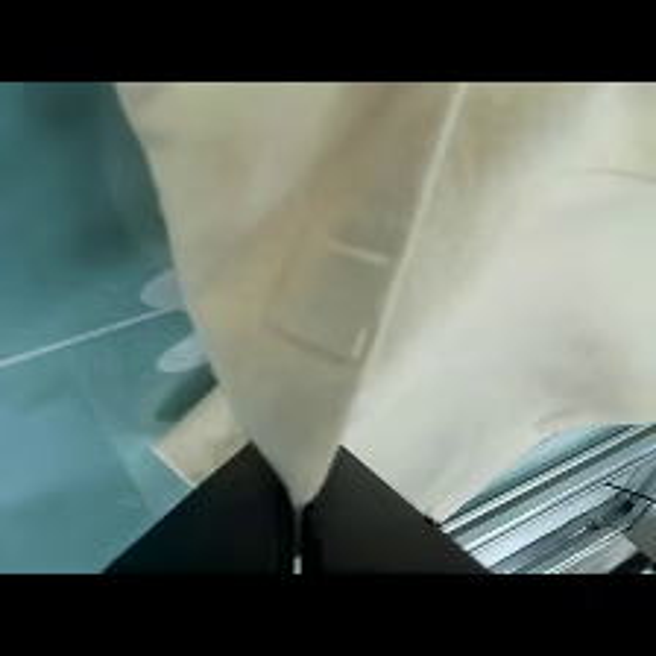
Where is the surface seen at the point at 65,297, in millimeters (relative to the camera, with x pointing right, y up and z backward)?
(-47, 8, -138)

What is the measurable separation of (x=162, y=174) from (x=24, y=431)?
0.068m

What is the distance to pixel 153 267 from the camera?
143 mm

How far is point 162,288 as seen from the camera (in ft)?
0.487

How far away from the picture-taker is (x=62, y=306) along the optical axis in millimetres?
139

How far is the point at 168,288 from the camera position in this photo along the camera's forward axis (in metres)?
0.149

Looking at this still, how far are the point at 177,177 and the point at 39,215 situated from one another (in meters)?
0.026

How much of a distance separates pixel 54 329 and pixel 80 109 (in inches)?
1.86

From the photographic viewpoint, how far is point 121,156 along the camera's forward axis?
0.404ft

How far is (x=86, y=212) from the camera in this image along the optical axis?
0.418 feet

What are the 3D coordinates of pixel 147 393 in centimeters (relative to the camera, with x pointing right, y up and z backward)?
(-3.8, -1.3, -16.9)

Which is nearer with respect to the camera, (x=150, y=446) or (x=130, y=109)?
(x=130, y=109)

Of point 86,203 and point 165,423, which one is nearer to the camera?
point 86,203

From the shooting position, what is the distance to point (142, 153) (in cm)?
12.4

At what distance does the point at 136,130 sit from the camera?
0.123 meters

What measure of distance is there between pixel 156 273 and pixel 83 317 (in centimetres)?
1.7

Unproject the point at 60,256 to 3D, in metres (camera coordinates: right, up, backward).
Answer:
(-0.046, 0.015, -0.131)

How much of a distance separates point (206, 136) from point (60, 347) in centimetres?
5.3

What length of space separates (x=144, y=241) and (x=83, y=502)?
8.3cm

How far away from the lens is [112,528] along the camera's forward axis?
20.0 cm
